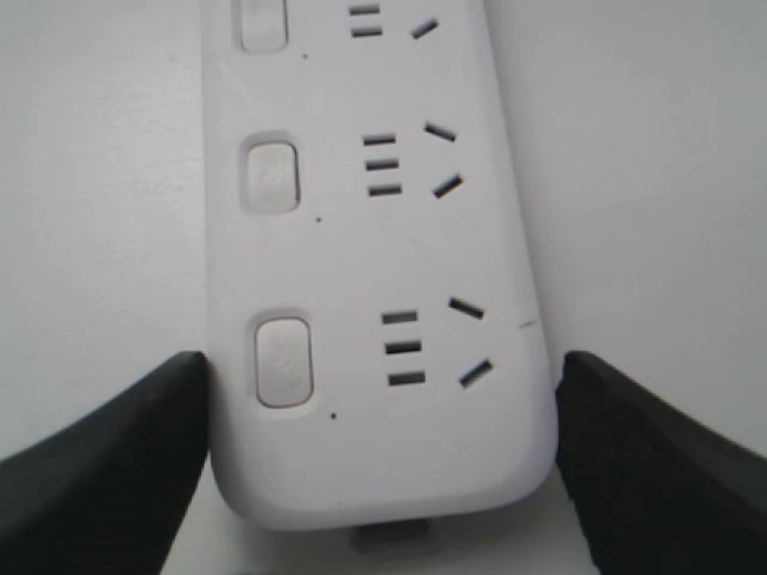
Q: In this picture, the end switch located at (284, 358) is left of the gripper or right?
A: left
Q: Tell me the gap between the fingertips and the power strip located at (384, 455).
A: 0.011 m
